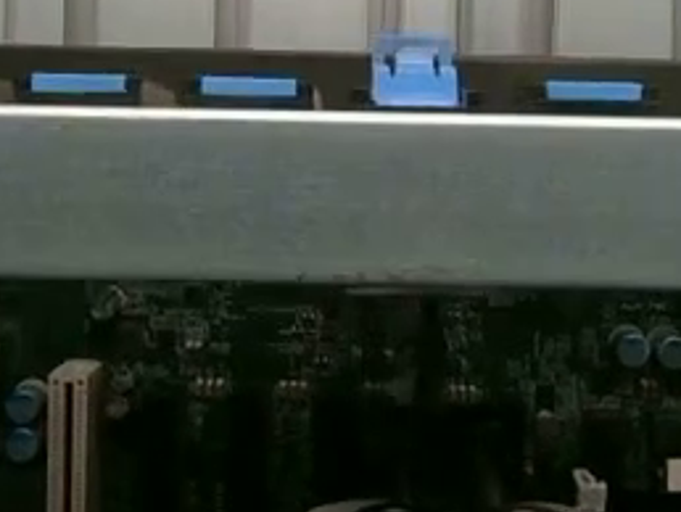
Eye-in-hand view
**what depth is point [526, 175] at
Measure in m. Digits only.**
0.101

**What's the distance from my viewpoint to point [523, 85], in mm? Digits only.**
251

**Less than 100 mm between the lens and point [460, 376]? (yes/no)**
No.

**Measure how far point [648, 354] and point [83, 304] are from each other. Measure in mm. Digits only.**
136

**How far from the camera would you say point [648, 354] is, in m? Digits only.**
0.247

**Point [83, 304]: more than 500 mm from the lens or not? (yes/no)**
No.

